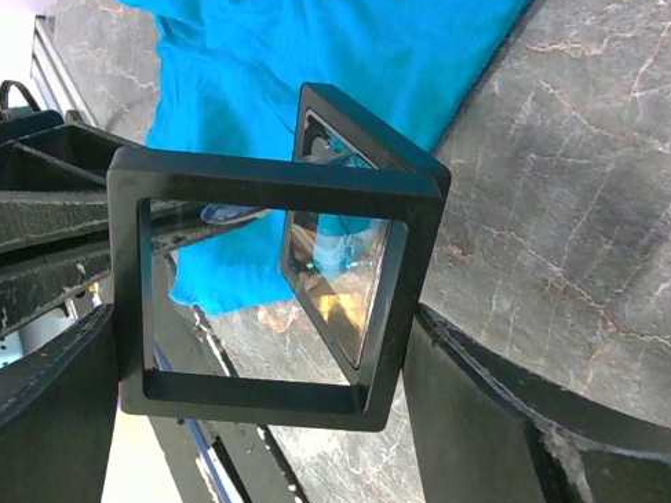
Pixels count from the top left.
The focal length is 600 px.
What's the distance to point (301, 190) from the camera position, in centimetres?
12.1 centimetres
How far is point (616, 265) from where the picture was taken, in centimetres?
15.5 centimetres
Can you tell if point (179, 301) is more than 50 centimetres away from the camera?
nope
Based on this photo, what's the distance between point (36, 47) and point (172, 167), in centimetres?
66.6 centimetres
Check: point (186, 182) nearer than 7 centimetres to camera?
nope
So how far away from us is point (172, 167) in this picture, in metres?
0.119 metres
